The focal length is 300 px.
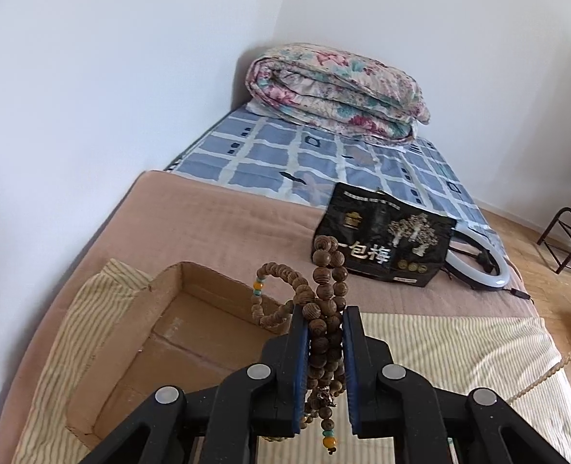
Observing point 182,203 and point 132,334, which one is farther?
point 182,203

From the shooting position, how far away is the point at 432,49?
3.980 ft

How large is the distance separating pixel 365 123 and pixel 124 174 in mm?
910

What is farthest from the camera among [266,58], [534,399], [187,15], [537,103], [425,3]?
[537,103]

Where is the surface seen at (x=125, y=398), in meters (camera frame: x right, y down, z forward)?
(-0.187, 0.182, 0.262)

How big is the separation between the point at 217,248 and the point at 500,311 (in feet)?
1.925

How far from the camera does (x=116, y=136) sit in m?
0.445

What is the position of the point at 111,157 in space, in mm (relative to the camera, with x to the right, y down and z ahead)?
(-311, -131, 452)

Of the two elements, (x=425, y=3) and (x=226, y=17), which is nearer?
(x=226, y=17)

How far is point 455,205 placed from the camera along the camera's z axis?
35.49 inches

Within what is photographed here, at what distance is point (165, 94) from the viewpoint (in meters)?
0.571

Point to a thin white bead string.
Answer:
[565, 362]

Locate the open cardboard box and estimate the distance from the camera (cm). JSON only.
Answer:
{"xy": [168, 335], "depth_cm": 34.0}

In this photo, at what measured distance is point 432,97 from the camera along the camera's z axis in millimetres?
1375

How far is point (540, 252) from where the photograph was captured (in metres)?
1.469

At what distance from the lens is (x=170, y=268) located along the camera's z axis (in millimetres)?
356

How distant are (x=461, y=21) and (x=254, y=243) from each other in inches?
62.19

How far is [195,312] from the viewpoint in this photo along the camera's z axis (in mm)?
376

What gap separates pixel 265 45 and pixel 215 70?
606 mm
